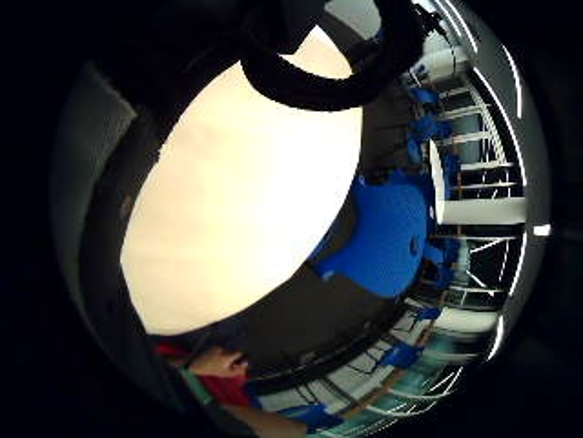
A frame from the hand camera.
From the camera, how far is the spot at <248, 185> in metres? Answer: 0.195
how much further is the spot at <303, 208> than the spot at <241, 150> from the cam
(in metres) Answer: 0.055
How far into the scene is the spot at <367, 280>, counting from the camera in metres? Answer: 0.425
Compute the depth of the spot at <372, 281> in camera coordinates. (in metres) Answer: 0.410
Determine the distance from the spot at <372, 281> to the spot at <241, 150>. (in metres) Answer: 0.537
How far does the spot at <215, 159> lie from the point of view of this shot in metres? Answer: 0.169
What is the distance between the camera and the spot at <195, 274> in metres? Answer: 0.156
